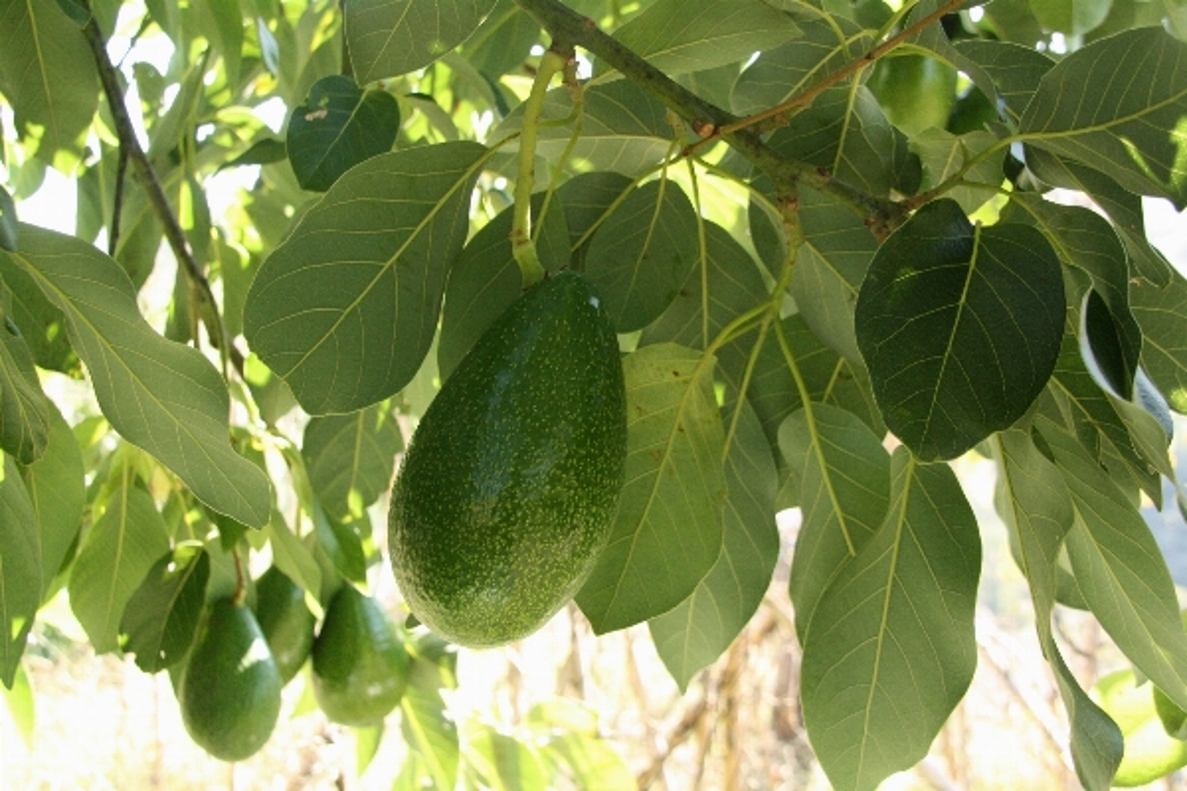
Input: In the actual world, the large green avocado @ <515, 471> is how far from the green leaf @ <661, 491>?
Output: 100 millimetres
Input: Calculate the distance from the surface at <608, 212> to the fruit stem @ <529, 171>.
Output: 112 millimetres
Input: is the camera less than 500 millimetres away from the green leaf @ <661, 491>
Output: No
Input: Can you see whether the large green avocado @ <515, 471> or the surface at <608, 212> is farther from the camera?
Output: The surface at <608, 212>
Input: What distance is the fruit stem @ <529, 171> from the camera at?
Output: 662 millimetres
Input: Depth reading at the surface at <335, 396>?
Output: 682 millimetres
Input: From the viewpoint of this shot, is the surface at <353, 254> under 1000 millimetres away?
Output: Yes
